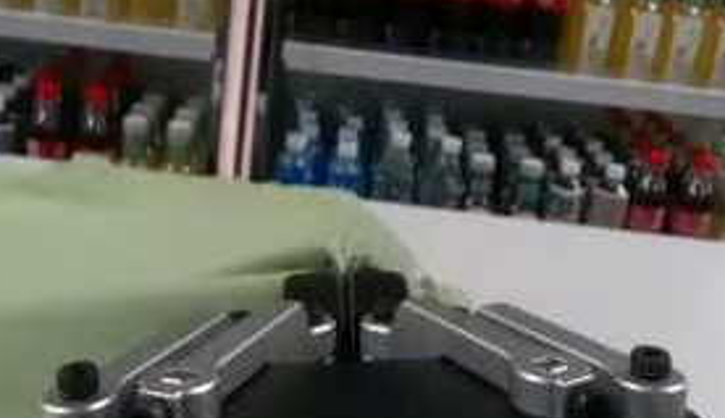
Operator: Guess how far the point at (3, 148) is from the lens.
[A] 2.4 m
[B] 1.4 m
Robot: [B] 1.4 m
Operator: Determine whether the point at (555, 164) is located at a distance greater than 0.7 m from the camera.
[A] No
[B] Yes
Robot: [B] Yes
Operator: Looking at this photo, what's the depth of the point at (137, 3)?
[A] 6.0 m
[B] 2.2 m
[C] 3.6 m
[D] 1.3 m
Robot: [D] 1.3 m
Operator: How much more remote from the camera is the point at (466, 138) than the point at (245, 30)?
[A] 0.4 m
[B] 0.1 m
[C] 0.2 m
[D] 0.3 m
Robot: [D] 0.3 m
Operator: Camera-to-point at (135, 138) range?
[A] 1.4 m
[B] 2.0 m
Robot: [A] 1.4 m
